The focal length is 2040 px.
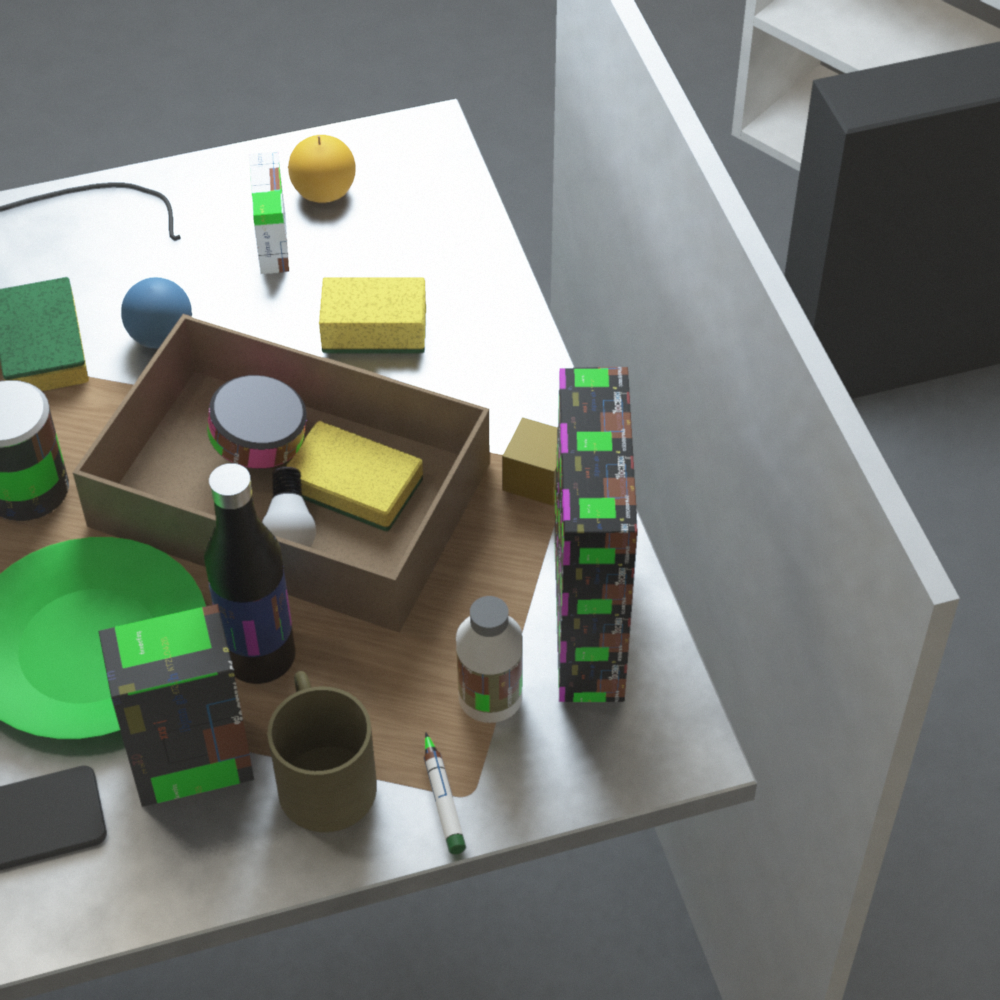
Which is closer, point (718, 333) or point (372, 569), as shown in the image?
point (372, 569)

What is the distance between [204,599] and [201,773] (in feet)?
0.628

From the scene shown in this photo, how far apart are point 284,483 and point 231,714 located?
0.275 meters

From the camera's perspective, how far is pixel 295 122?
3.387 m

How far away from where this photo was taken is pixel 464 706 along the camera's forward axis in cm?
165.6

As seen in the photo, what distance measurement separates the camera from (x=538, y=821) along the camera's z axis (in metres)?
1.599

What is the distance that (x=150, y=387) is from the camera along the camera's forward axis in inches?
71.33

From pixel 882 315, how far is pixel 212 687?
1.600 m

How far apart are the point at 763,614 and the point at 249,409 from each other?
1.675 feet

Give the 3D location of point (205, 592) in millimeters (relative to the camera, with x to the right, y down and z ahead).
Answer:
(-252, 79, 1739)

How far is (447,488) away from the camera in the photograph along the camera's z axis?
1.718m

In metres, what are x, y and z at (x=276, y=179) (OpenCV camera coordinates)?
(-0.214, -0.306, 1.946)

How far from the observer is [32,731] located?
1629 mm

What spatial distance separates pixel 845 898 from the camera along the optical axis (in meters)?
1.844

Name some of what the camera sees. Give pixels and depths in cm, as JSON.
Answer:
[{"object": "cube", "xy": [531, 461], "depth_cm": 176.5}, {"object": "sponge", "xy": [41, 335], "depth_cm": 188.6}]

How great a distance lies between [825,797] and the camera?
1.831 metres

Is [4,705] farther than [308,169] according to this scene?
No

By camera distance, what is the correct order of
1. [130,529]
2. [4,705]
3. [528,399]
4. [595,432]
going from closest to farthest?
1. [595,432]
2. [4,705]
3. [130,529]
4. [528,399]
